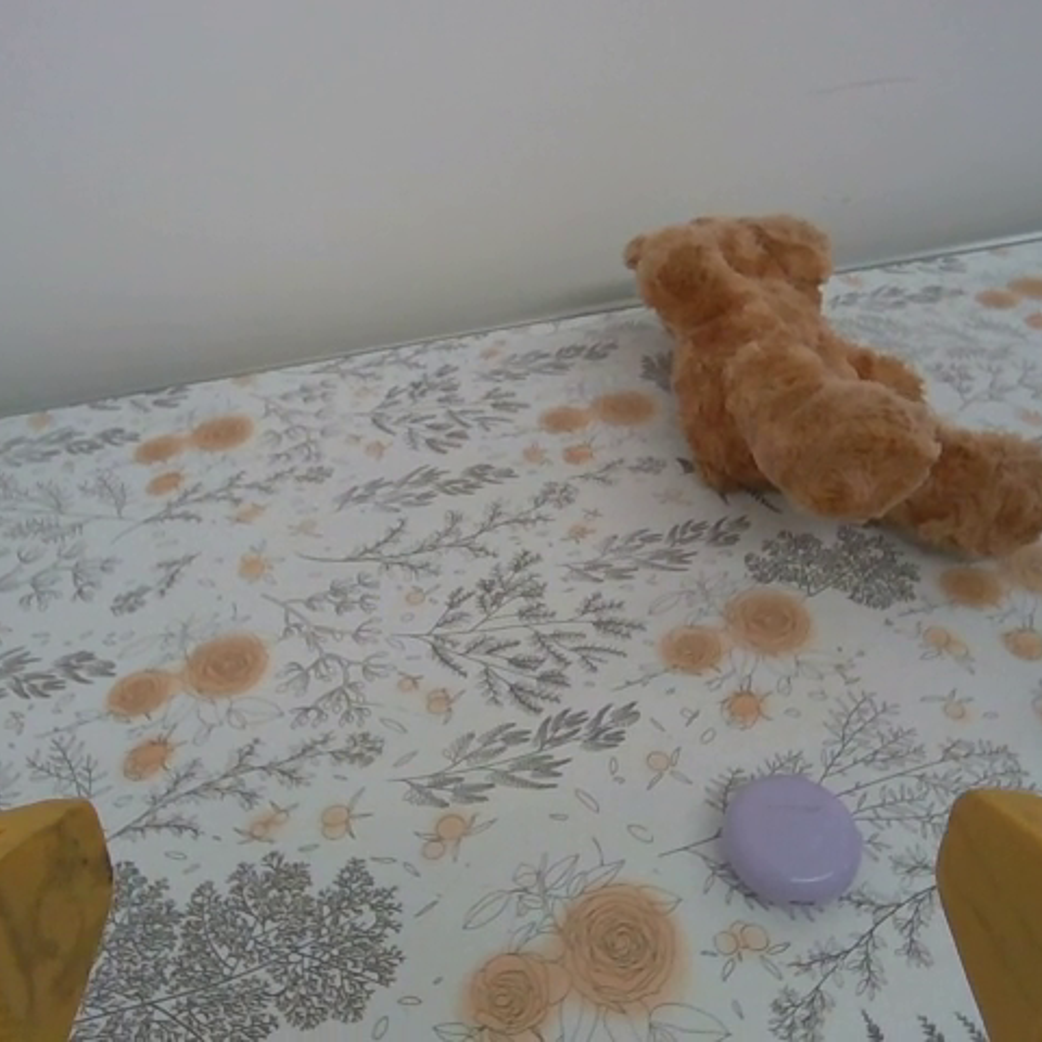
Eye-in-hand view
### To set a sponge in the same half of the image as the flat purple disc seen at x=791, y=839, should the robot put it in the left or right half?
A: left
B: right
B: right

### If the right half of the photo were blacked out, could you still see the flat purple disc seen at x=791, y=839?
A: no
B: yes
A: no

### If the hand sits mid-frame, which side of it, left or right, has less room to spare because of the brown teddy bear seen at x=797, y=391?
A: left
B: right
B: right

